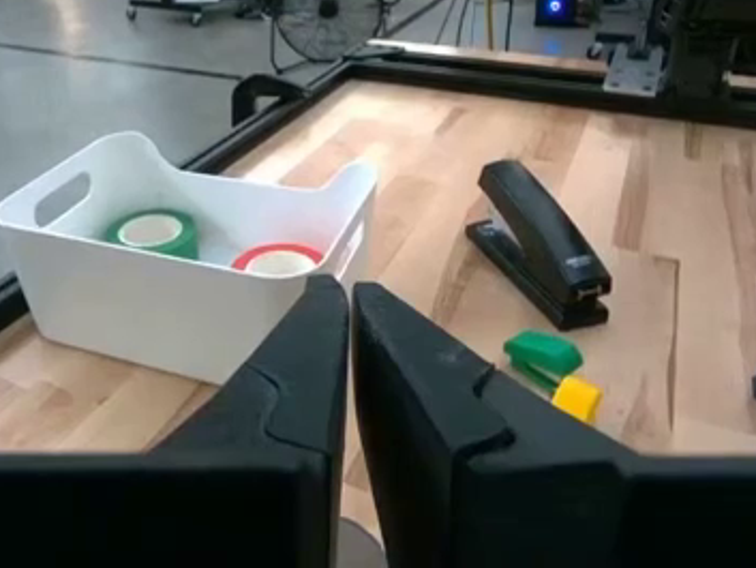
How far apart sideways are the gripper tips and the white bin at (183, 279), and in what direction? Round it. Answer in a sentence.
The sideways correction needed to align the end effector with the white bin at (183, 279) is 6 cm left.

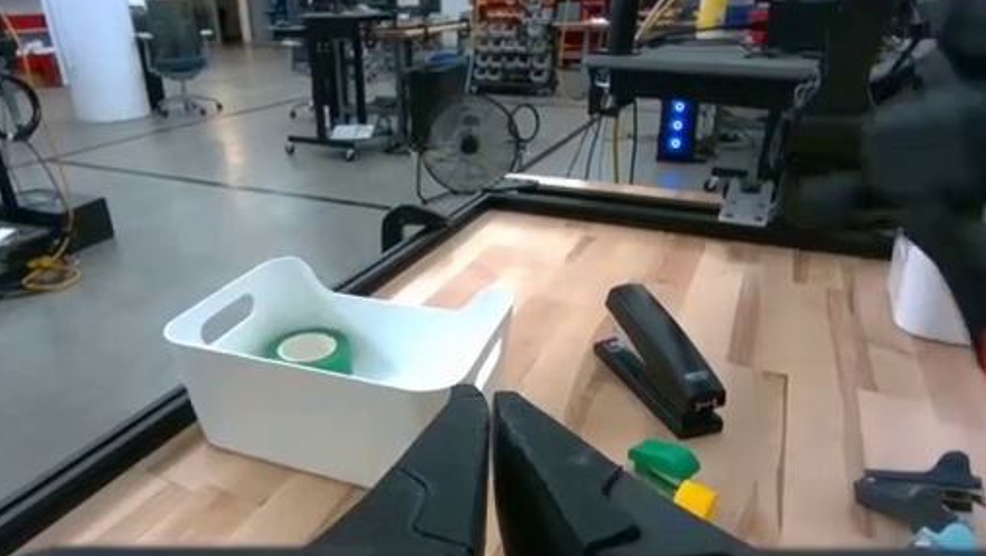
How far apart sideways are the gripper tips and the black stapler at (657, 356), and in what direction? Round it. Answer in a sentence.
The sideways correction needed to align the end effector with the black stapler at (657, 356) is 14 cm right.

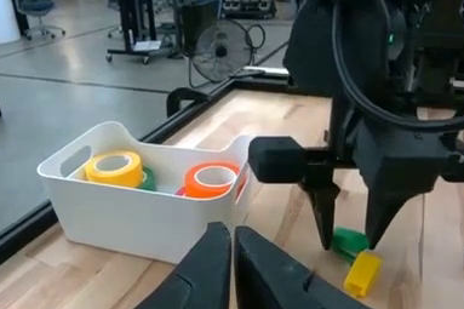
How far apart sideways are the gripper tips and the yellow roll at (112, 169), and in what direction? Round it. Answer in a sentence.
The sideways correction needed to align the end effector with the yellow roll at (112, 169) is 11 cm left.

